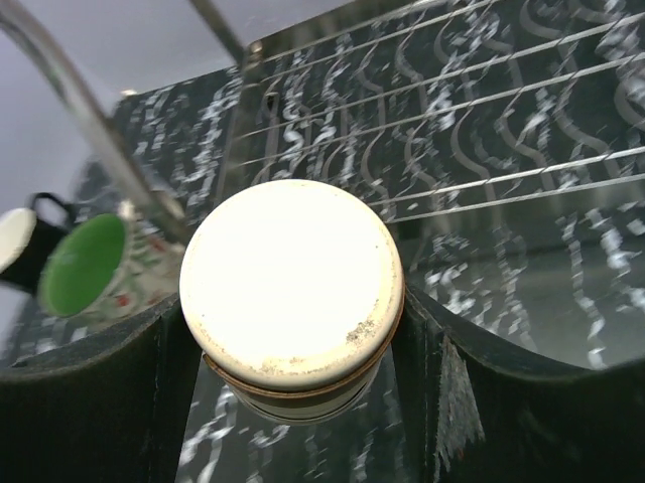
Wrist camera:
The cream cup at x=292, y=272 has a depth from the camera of 114mm.
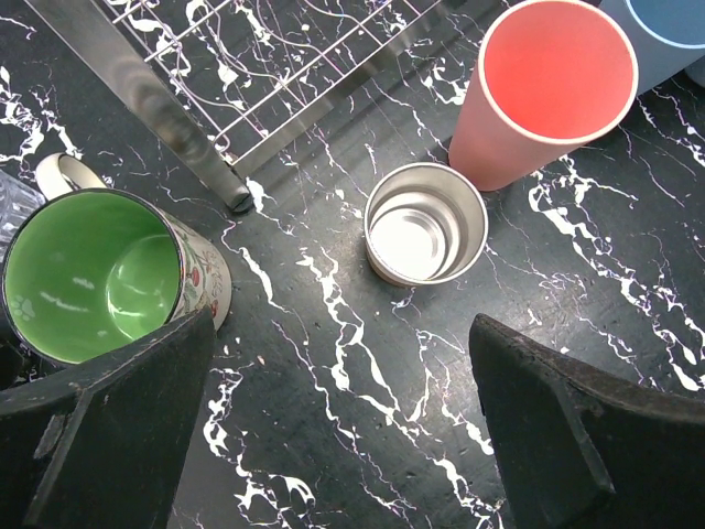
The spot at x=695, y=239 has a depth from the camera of 351mm.
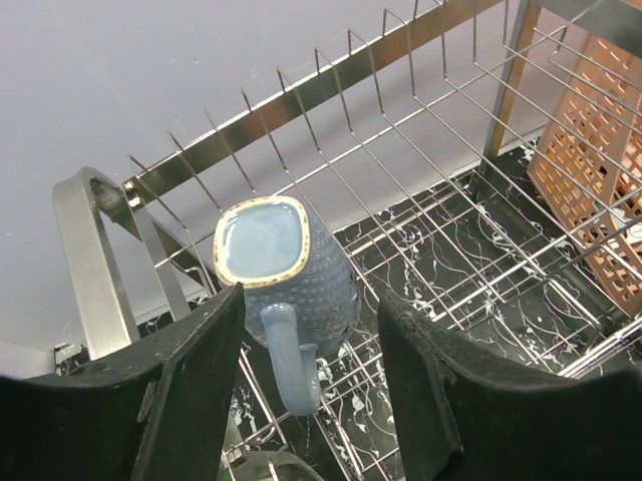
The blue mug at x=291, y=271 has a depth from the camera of 156mm.
